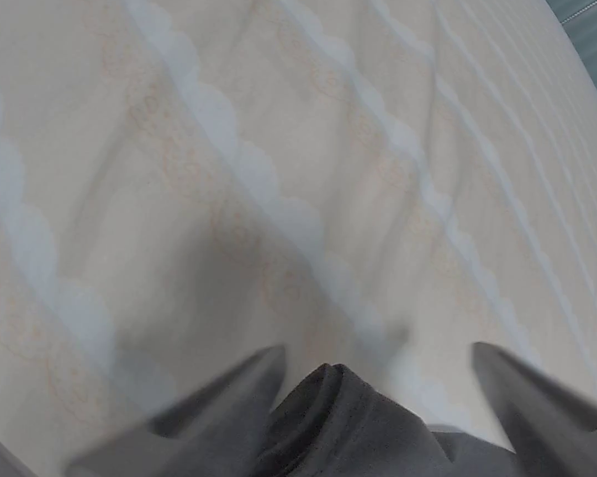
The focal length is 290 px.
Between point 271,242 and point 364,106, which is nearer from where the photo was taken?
point 271,242

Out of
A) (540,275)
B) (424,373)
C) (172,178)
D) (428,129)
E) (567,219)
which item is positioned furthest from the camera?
(567,219)

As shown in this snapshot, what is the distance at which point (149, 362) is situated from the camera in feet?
0.296

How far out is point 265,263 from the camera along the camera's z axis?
0.108 metres

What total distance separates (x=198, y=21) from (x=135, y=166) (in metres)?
0.074

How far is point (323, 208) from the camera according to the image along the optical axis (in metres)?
0.119

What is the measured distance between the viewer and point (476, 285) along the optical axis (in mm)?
146

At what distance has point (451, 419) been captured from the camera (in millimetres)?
125

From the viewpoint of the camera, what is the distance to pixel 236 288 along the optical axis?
0.103 metres

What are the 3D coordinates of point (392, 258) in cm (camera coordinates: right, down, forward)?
(4.2, 1.0, 12.7)

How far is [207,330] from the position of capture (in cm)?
9.8

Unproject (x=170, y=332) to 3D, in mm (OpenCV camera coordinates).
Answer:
(-43, 31, 94)

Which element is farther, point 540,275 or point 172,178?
point 540,275

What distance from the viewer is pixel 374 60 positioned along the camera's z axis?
5.68 inches

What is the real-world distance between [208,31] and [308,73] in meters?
0.051

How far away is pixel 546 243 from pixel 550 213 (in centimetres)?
3.8

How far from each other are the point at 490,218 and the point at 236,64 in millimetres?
173

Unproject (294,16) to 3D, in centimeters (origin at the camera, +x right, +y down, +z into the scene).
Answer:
(-0.9, -11.8, 13.0)

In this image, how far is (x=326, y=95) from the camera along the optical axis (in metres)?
0.128

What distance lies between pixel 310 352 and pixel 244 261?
0.138 ft

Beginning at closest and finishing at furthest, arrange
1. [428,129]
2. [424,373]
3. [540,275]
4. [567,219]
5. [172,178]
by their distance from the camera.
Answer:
1. [172,178]
2. [424,373]
3. [428,129]
4. [540,275]
5. [567,219]

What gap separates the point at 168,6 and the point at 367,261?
0.488ft
